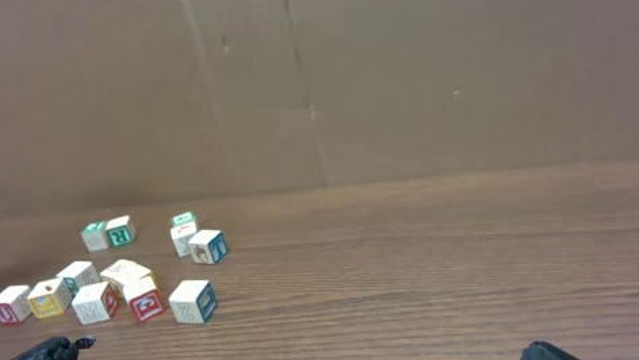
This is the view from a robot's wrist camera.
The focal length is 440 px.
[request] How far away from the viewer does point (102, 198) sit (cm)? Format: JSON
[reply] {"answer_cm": 78.2}
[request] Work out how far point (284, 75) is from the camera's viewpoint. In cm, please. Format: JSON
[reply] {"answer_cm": 60.5}
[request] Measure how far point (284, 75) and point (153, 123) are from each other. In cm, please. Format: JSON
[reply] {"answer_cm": 23.5}
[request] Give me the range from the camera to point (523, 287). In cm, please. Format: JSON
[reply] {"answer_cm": 37.2}
